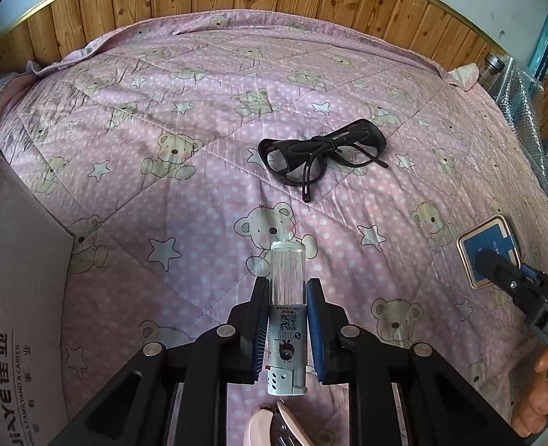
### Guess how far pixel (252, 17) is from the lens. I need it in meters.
About 0.377m.

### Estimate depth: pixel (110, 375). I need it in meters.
0.124m.

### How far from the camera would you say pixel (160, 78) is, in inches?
The depth is 11.5in.

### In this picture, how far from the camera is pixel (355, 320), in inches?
Depth: 6.6in.

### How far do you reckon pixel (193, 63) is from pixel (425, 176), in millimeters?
They're about 385mm apart.

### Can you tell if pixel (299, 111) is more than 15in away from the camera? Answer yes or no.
no

